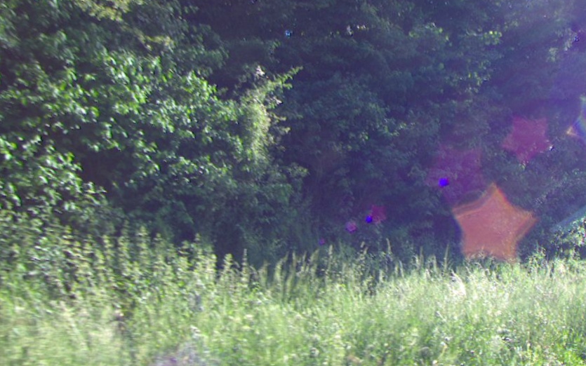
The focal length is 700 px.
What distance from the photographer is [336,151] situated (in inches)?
495

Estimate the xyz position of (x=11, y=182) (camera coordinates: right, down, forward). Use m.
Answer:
(-3.17, 0.00, 7.83)

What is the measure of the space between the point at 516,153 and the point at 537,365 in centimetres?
1082

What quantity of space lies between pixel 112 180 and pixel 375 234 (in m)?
5.35

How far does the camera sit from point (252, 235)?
405 inches

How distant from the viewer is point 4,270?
7.03 m

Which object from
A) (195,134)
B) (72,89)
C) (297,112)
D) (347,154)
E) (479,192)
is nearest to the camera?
(72,89)

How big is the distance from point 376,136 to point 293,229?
3273 millimetres

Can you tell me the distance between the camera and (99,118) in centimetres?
908

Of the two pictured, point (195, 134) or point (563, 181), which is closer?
point (195, 134)

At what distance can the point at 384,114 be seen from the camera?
13678 mm

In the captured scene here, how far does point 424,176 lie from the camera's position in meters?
13.6

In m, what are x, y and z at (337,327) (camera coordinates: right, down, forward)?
(0.46, 1.44, 7.15)

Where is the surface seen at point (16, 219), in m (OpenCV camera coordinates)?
(-3.11, 0.40, 7.78)

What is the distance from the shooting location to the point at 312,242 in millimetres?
11419

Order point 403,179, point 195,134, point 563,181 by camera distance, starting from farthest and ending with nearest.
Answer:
point 563,181, point 403,179, point 195,134

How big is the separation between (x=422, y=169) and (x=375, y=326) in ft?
19.7

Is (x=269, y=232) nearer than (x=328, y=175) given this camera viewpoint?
Yes

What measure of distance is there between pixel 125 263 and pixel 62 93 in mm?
2311

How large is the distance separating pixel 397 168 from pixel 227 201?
5.16 metres

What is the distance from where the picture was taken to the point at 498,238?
15456 mm

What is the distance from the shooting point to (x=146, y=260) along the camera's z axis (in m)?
8.54

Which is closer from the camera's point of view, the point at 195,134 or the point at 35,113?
the point at 35,113
